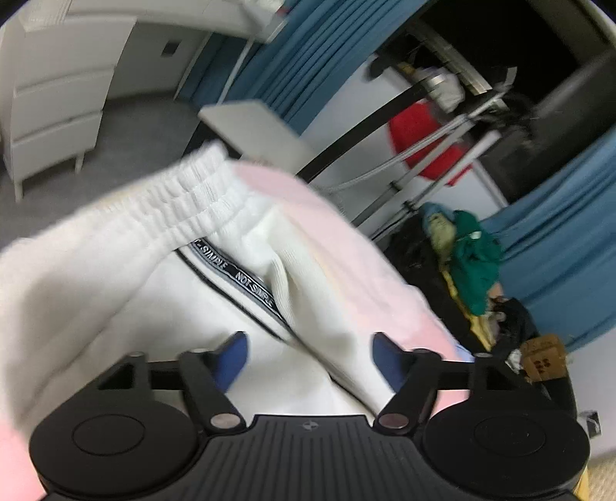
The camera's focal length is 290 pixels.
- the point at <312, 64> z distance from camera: 1.24 m
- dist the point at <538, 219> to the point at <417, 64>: 1.33 m
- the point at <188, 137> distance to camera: 1.39 m
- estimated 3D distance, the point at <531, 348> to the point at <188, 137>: 2.48 m
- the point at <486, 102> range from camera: 0.73 m
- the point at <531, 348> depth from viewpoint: 1.45 m
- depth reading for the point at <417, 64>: 1.58 m
